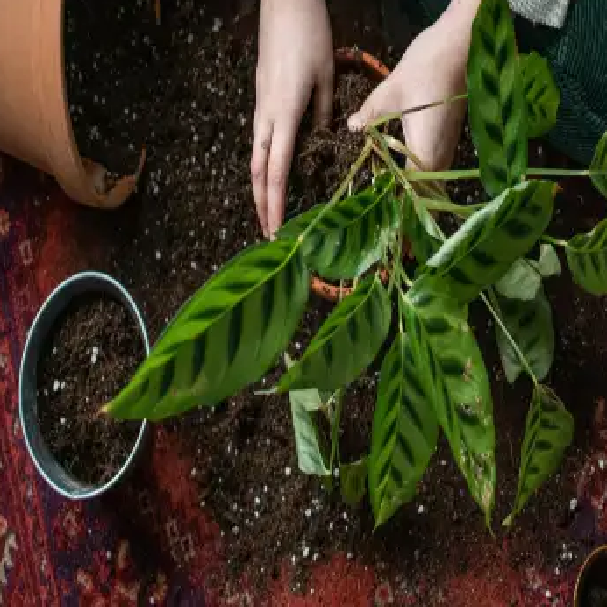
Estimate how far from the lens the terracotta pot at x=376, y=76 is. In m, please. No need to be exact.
Approx. 0.89 meters.
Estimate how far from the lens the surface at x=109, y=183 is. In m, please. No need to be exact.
Approx. 0.94 meters.
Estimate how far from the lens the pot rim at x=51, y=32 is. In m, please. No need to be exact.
Approx. 0.85 meters.
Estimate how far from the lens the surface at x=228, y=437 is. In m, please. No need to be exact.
Approx. 0.94 meters.
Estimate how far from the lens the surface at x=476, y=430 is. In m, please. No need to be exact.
Approx. 0.66 meters.
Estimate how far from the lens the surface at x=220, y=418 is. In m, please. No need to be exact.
Approx. 0.95 meters.
